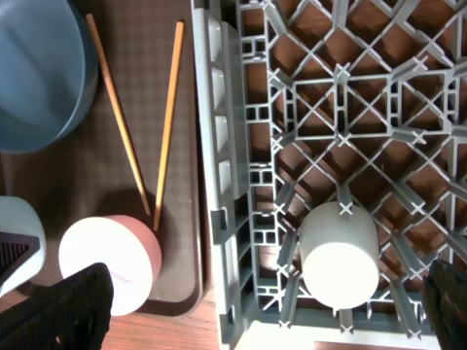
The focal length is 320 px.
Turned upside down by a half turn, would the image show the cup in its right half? No.
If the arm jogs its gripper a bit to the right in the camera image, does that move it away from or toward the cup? Toward.
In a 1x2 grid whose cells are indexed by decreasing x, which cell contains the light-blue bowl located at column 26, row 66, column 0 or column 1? Column 1.
